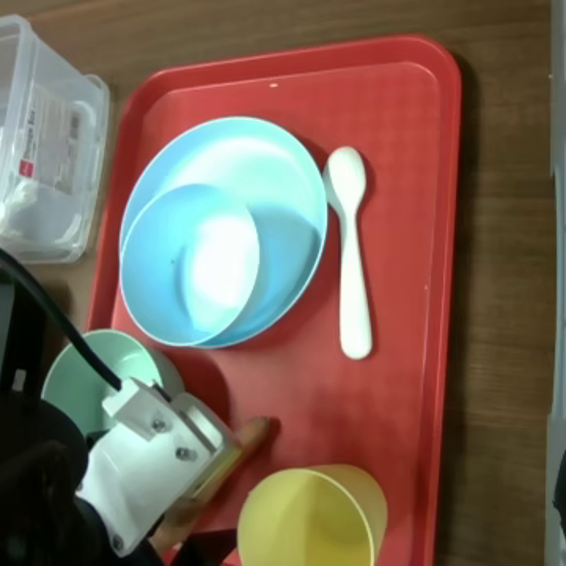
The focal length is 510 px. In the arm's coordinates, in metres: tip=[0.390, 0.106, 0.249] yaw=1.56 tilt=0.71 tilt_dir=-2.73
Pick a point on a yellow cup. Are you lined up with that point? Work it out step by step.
Yellow cup: pixel (313, 516)
Going straight down, the gripper lands at: (443, 412)
Error right in the picture ≈ -0.085 m
Error up in the picture ≈ -0.068 m
Picture right, in the arm's axes = (cos(yaw), sin(yaw)) = (cos(1.56), sin(1.56)) = (0.011, 1.000)
Picture up, in the arm's axes = (-sin(yaw), cos(yaw)) = (-1.000, 0.011)
Move = error right × picture right + error up × picture up = -0.085 × (0.011, 1.000) + (-0.068) × (-1.000, 0.011) = (0.067, -0.086) m
New position = tip + move = (0.390, 0.106) + (0.067, -0.086) = (0.457, 0.020) m
Length of the move = √(0.067² + (-0.086)²) = 0.109 m
Lined up (within 0.02 m)? 0.109 ≥ 0.02, so no
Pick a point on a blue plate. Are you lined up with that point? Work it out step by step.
Blue plate: pixel (241, 156)
Going straight down, the gripper lands at: (443, 412)
Error right in the picture ≈ -0.151 m
Error up in the picture ≈ 0.197 m
Picture right, in the arm's axes = (cos(yaw), sin(yaw)) = (cos(1.56), sin(1.56)) = (0.011, 1.000)
Picture up, in the arm's axes = (-sin(yaw), cos(yaw)) = (-1.000, 0.011)
Move = error right × picture right + error up × picture up = -0.151 × (0.011, 1.000) + 0.197 × (-1.000, 0.011) = (-0.199, -0.149) m
New position = tip + move = (0.390, 0.106) + (-0.199, -0.149) = (0.191, -0.043) m
Length of the move = √((-0.199)² + (-0.149)²) = 0.249 m
Lined up (within 0.02 m)? 0.249 ≥ 0.02, so no
